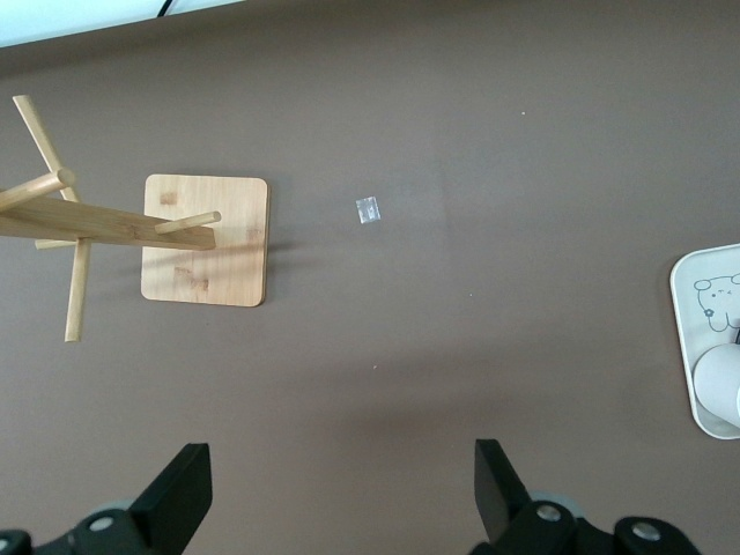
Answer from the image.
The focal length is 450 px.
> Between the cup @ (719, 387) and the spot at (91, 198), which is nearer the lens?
the cup @ (719, 387)
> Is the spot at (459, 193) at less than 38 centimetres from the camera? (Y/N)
N
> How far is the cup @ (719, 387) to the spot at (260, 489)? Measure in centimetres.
55.2 centimetres
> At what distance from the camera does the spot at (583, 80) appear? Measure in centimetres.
52.2 centimetres
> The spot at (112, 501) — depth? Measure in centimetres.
59.6 centimetres
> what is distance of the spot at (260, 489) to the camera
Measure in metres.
0.576 metres
